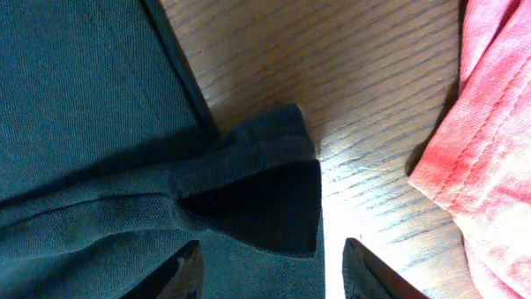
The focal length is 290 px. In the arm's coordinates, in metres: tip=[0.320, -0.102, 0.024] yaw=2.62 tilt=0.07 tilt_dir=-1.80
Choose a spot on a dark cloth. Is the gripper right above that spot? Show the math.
Dark cloth: pixel (123, 183)
Spot straight below the gripper: (272, 207)
Gap right in the image ≈ -0.061 m
Gap up in the image ≈ 0.014 m
Image right, in the arm's axes = (cos(yaw), sin(yaw)) = (cos(2.62), sin(2.62)) = (-0.867, 0.498)
Image up, in the arm's axes = (-sin(yaw), cos(yaw)) = (-0.498, -0.867)
Move = gap right × image right + gap up × image up = -0.061 × (-0.867, 0.498) + 0.014 × (-0.498, -0.867) = (0.046, -0.043) m
Goal = tip + move = (0.320, -0.102) + (0.046, -0.043) = (0.366, -0.145) m
Distance to move = √(0.046² + (-0.043)²) = 0.063 m
Lined up (within 0.02 m)? 0.063 ≥ 0.02, so no
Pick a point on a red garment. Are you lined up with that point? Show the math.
Red garment: pixel (483, 173)
Spot straight below the gripper: (272, 207)
Gap right in the image ≈ 0.080 m
Gap up in the image ≈ 0.023 m
Image right, in the arm's axes = (cos(yaw), sin(yaw)) = (cos(2.62), sin(2.62)) = (-0.867, 0.498)
Image up, in the arm's axes = (-sin(yaw), cos(yaw)) = (-0.498, -0.867)
Move = gap right × image right + gap up × image up = 0.080 × (-0.867, 0.498) + 0.023 × (-0.498, -0.867) = (-0.081, 0.020) m
Goal = tip + move = (0.320, -0.102) + (-0.081, 0.020) = (0.239, -0.082) m
Distance to move = √((-0.081)² + 0.020²) = 0.083 m
Lined up (within 0.02 m)? 0.083 ≥ 0.02, so no
